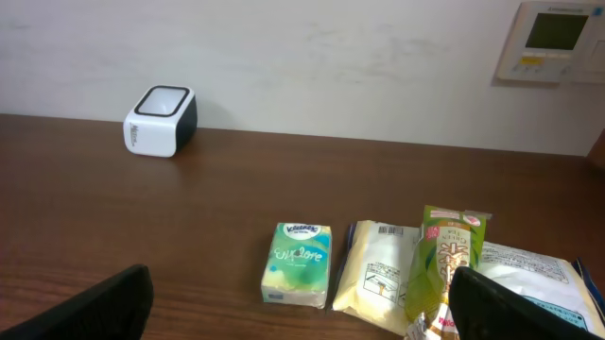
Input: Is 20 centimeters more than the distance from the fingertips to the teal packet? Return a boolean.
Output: True
